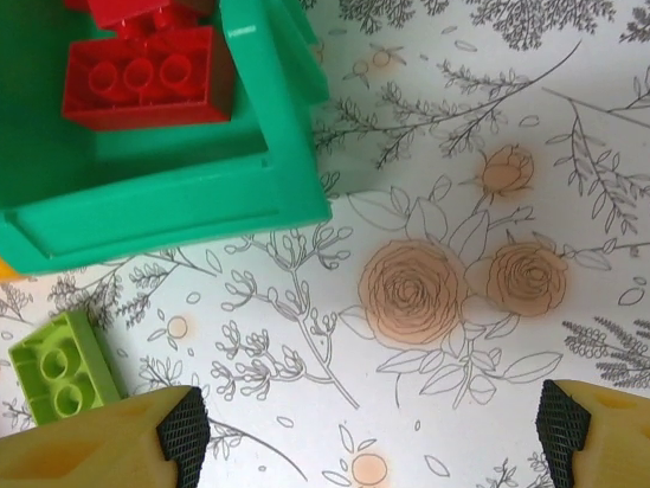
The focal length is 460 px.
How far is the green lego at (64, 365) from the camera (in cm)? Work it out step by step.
Real size ≈ 3.5 cm
Opposite edges: (20, 383), (101, 352)
Apparent size = √((101 − 20)² + (383 − 352)²) = 87 px
Depth = focal length × real size / apparent size = 460 × 3.5 / 87 = 18.5 cm
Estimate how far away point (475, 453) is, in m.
0.158
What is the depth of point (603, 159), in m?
0.162
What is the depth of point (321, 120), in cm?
18.7
